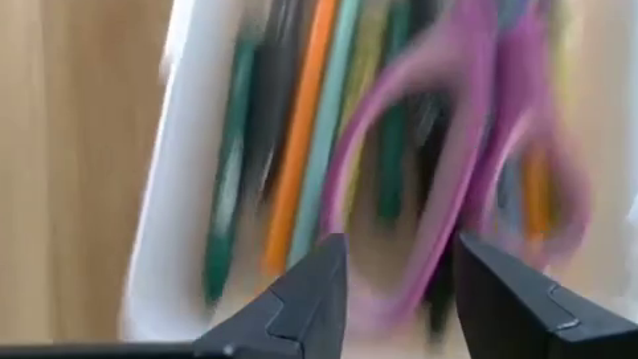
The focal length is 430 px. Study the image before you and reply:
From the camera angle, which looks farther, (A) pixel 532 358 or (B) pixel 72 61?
(B) pixel 72 61

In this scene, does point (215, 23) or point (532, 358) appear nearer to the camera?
point (532, 358)

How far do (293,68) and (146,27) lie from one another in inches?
1.99

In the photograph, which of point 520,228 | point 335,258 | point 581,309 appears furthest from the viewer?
point 520,228

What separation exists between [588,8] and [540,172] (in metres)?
0.07

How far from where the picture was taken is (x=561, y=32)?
0.14 meters

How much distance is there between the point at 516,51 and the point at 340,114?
57 mm

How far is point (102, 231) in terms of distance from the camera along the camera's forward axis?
13.6 centimetres

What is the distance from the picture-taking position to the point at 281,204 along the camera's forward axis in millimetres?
130

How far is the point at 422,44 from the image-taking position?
0.13m

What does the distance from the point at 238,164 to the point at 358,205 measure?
38 millimetres

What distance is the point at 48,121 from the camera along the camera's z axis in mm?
139

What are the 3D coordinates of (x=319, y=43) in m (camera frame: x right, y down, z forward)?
(0.000, -0.043, 0.134)

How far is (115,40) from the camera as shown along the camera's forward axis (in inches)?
5.59

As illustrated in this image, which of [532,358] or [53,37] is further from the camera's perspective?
[53,37]

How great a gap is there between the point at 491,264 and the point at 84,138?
0.409 ft

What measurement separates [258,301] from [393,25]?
97 millimetres

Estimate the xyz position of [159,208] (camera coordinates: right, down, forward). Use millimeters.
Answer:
(-49, 9, 136)

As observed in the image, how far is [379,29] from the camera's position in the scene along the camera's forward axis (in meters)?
0.14

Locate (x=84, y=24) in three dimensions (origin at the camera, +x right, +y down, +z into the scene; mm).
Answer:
(-75, -50, 142)

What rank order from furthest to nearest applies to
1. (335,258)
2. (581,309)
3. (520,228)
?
(520,228) → (335,258) → (581,309)

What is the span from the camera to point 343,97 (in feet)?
0.43

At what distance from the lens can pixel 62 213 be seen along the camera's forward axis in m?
0.14
